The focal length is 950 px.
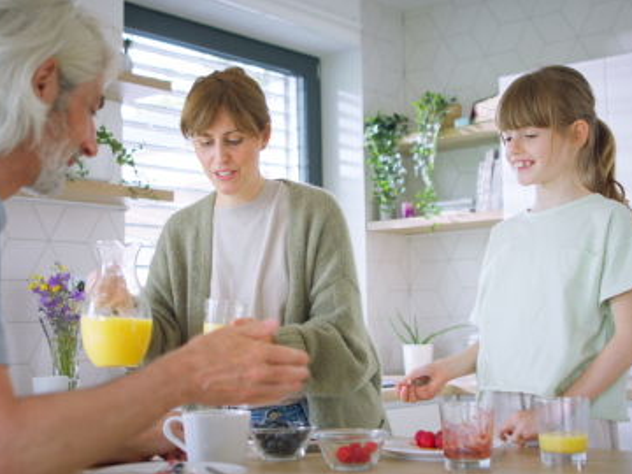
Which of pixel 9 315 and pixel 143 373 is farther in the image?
pixel 9 315

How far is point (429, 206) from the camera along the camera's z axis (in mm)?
4273

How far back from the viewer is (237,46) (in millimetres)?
4260

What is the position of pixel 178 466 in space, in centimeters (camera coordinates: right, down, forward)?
(-19, 32, 132)

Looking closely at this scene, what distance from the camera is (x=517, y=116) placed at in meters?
2.06

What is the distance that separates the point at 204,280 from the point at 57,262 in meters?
1.15

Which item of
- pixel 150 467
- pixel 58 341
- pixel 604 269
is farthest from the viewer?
pixel 58 341

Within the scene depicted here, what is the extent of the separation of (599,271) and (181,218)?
37.9 inches

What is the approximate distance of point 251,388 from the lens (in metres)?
1.08

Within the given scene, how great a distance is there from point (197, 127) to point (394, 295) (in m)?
2.62

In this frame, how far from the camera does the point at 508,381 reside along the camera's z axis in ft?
6.57

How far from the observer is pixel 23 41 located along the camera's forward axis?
1134 millimetres

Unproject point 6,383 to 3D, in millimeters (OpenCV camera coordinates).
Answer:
(-309, 146, 939)

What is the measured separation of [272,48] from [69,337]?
204cm

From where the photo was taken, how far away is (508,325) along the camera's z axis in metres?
2.03

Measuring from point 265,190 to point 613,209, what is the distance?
0.79 m

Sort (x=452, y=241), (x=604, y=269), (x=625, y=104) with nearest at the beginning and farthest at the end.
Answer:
1. (x=604, y=269)
2. (x=625, y=104)
3. (x=452, y=241)

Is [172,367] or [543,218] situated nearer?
[172,367]

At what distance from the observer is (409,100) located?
188 inches

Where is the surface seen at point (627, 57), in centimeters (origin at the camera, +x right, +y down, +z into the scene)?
(118, -68, 360)

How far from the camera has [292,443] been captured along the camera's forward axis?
5.10 ft

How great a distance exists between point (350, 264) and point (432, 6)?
2.90 metres
